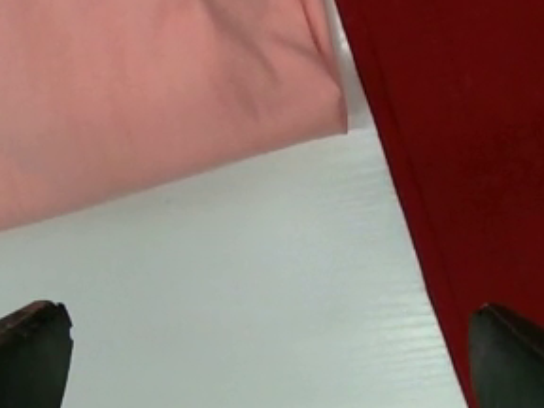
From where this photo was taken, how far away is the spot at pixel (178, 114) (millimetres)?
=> 259 millimetres.
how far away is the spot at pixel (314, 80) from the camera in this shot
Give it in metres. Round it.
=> 0.25 metres.
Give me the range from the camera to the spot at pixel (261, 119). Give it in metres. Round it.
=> 0.25 metres.
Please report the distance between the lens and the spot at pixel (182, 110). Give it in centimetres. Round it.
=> 26 centimetres.
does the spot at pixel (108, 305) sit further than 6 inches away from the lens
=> Yes.
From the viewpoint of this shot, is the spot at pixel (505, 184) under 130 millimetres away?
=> No.
